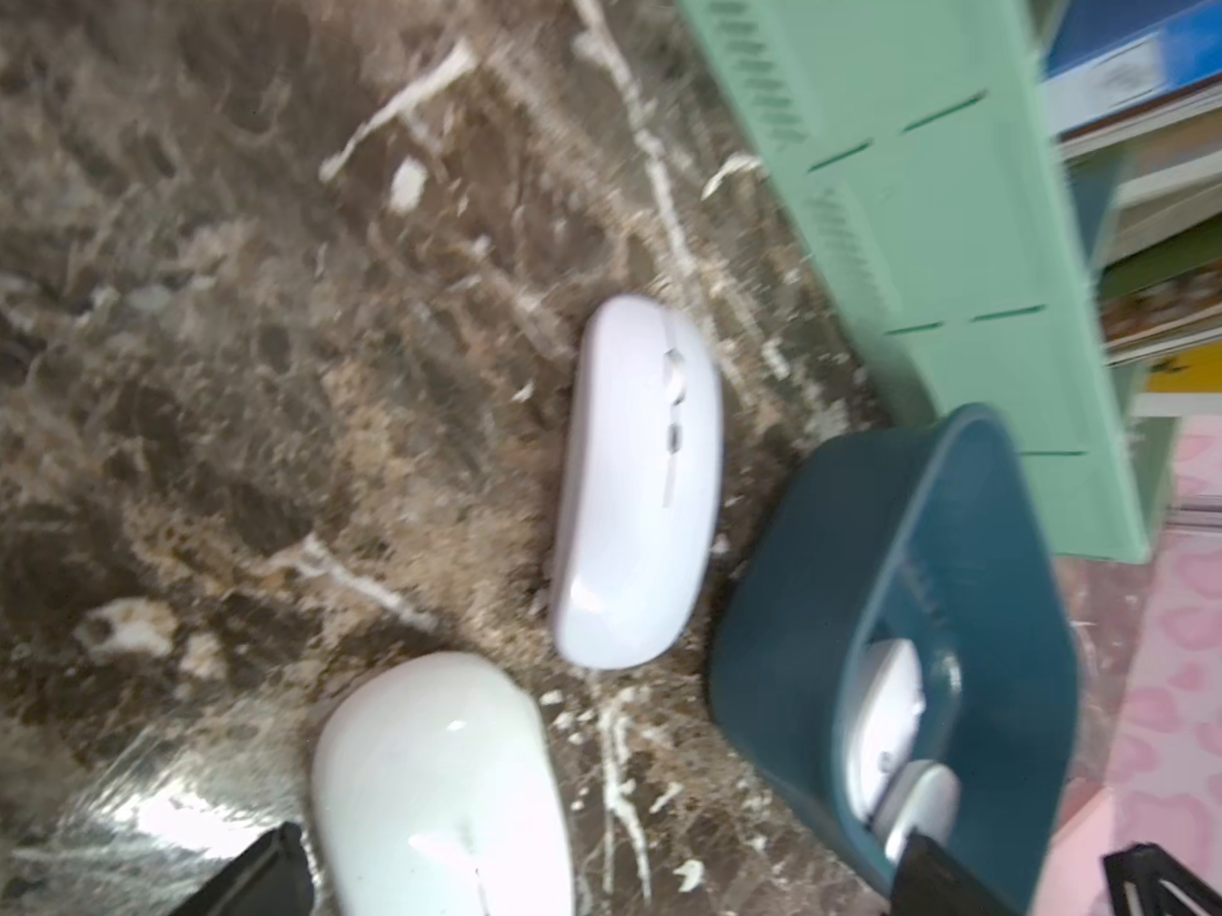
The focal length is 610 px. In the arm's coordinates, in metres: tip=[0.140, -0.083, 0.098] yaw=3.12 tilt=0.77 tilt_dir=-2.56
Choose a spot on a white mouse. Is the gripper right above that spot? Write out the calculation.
White mouse: at (439, 815)
Spot straight below the gripper: (422, 731)
Gap right in the picture ≈ 0.001 m
Gap up in the picture ≈ -0.019 m
Picture right, in the arm's axes = (cos(yaw), sin(yaw)) = (cos(3.12), sin(3.12)) = (-1.000, 0.022)
Picture up, in the arm's axes = (-sin(yaw), cos(yaw)) = (-0.022, -1.000)
Move = gap right × picture right + gap up × picture up = 0.001 × (-1.000, 0.022) + (-0.019) × (-0.022, -1.000) = (-0.001, 0.019) m
New position = tip + move = (0.140, -0.083) + (-0.001, 0.019) = (0.139, -0.064) m
Distance to move = √((-0.001)² + 0.019²) = 0.019 m
Lined up (within 0.02 m)? 0.019 < 0.02, so yes
